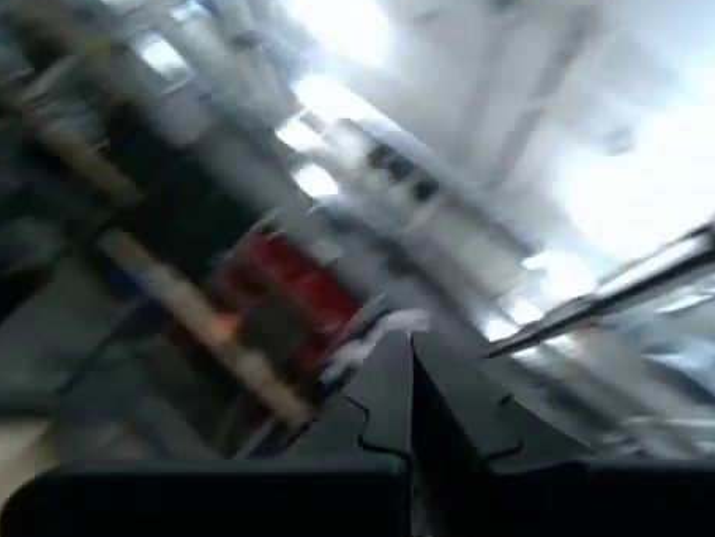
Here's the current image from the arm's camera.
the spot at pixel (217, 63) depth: 346 cm
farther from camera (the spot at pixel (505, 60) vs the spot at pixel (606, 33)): The spot at pixel (505, 60)
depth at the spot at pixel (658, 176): 222 cm
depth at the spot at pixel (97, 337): 284 cm
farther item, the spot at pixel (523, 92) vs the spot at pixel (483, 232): The spot at pixel (483, 232)
